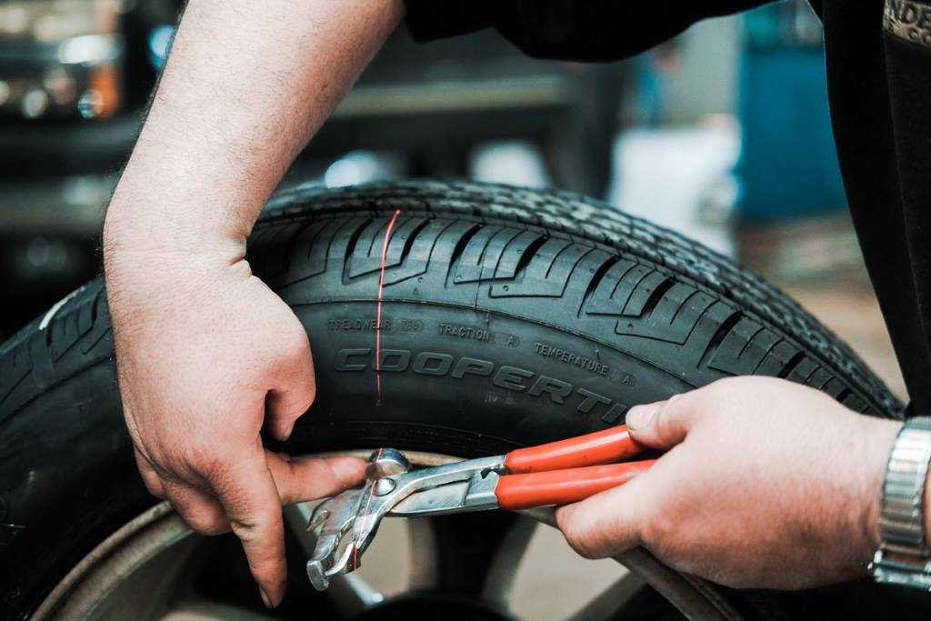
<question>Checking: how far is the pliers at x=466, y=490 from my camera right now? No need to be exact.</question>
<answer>It's 71 centimetres away.</answer>
